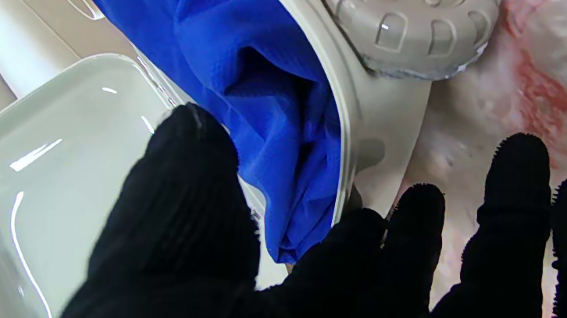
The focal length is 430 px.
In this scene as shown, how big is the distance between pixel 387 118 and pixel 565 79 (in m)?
0.06

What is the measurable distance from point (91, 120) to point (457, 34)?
33.7 centimetres

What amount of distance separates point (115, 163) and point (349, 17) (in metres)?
0.31

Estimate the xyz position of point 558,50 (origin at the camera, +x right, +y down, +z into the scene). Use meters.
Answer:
(0.087, -0.034, 0.124)

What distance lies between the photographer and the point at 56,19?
0.54 meters

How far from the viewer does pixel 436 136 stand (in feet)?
0.66

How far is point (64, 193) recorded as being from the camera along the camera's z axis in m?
0.37

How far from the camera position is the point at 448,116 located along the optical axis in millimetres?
186

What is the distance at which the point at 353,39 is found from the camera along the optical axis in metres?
0.12

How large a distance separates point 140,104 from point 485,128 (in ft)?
0.98

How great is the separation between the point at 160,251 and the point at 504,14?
130 mm

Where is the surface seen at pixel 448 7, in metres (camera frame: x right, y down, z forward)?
(0.048, -0.044, 0.115)

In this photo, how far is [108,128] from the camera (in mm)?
379

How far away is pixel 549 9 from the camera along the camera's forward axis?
0.12 m

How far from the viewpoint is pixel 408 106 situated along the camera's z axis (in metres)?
0.14

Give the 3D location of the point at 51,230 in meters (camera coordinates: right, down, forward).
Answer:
(-0.181, 0.055, 0.364)

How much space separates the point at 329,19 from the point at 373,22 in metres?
0.01

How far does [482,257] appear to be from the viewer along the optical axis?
10.9 centimetres
